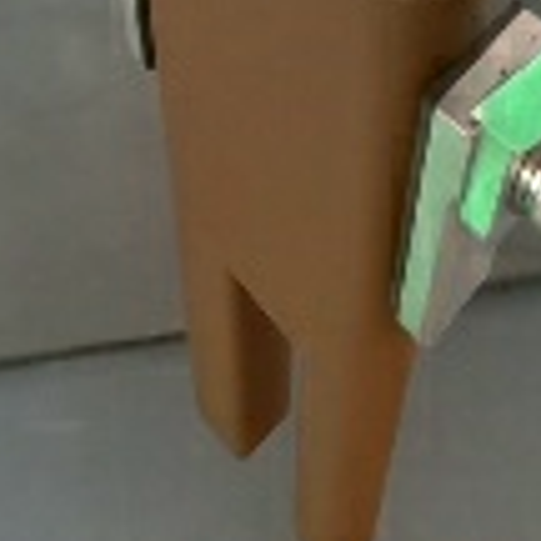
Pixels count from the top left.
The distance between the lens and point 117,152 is 36.7 centimeters.
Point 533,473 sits 37.0 centimeters from the camera.
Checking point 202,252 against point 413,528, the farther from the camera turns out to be point 413,528.
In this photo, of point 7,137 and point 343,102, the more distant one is point 7,137.
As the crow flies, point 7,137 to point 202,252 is 21.2 centimeters.
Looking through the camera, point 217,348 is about 19.9 centimeters away.
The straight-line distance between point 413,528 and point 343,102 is 26.6 centimeters.
